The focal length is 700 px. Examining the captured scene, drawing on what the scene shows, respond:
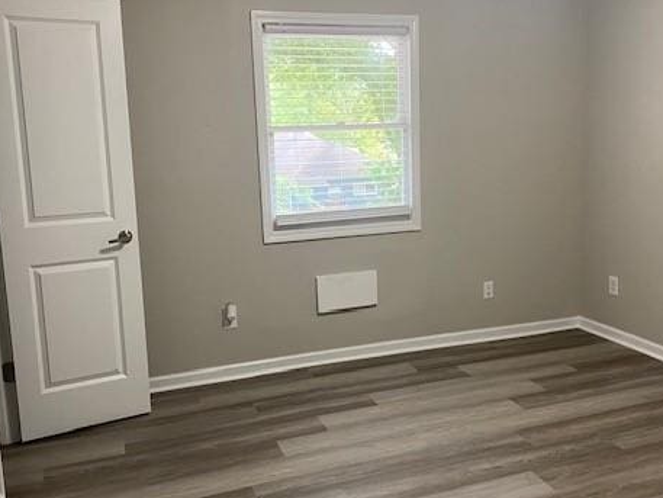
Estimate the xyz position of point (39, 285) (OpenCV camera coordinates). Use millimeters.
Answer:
(-1384, 172, 3394)

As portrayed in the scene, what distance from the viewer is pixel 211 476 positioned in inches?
118

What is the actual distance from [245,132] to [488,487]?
2309 millimetres

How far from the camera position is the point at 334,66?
417 centimetres

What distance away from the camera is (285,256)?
421 cm

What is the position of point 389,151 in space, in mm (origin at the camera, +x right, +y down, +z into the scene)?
(362, -604, 4364)

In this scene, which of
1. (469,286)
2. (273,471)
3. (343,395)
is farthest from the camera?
(469,286)

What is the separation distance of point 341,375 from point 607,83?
2525 millimetres

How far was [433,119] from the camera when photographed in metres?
4.38

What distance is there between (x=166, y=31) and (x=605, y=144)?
2.83 metres

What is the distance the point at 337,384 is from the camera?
401 cm

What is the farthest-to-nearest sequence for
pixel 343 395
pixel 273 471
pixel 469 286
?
pixel 469 286 → pixel 343 395 → pixel 273 471

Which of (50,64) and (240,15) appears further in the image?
(240,15)

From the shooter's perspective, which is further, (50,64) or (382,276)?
(382,276)

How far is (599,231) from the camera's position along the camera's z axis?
468 cm

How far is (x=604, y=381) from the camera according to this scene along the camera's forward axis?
12.7ft

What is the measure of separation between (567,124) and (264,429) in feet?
9.35

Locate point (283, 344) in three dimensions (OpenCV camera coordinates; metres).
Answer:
(-0.29, 0.58, 4.28)

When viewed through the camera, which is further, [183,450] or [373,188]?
[373,188]

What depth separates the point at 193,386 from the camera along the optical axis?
4066mm

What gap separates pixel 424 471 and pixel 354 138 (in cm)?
209

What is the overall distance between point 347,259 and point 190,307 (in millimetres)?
984

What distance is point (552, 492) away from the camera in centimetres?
273
